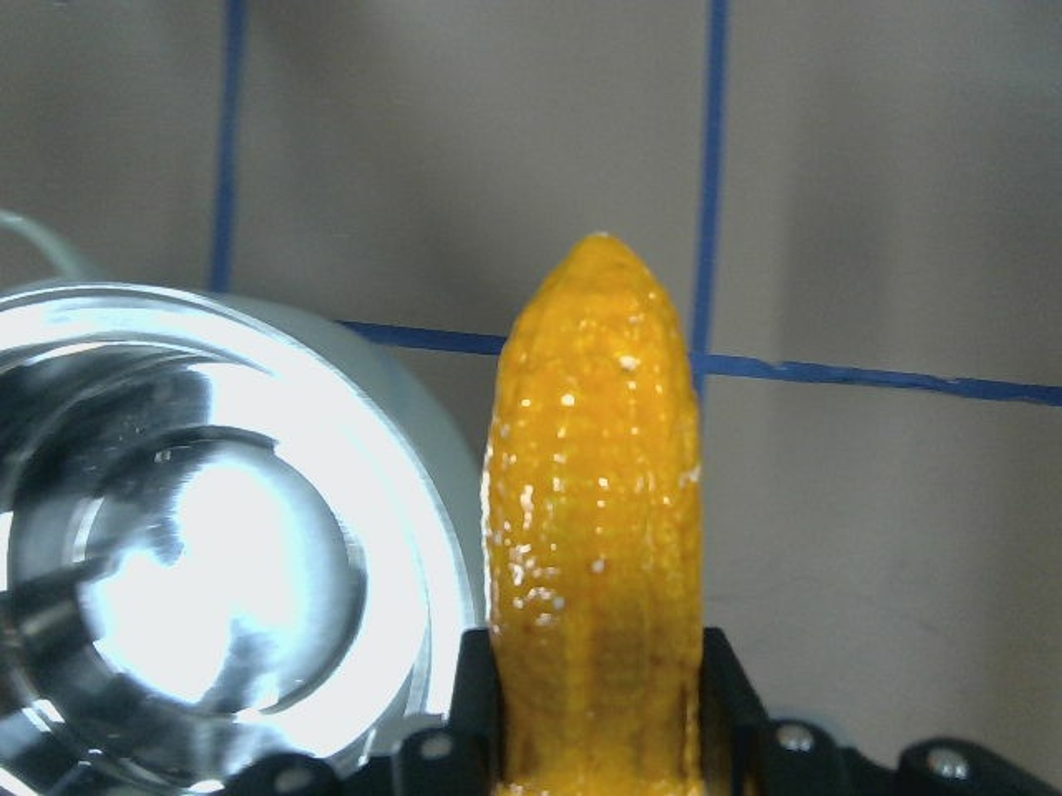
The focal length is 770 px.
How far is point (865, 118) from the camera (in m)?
0.383
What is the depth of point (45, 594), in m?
0.337
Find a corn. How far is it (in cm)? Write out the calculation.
Pixel: (591, 465)
Opposite edges: (484, 518), (699, 513)
Span in pixels = √((699 - 484)² + (518 - 513)²) = 215 px
Actual span ≈ 4.0 cm
Distance = focal length · actual span / span in pixels = 770 · 4.0 / 215 = 14.3 cm
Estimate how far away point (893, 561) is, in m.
0.387
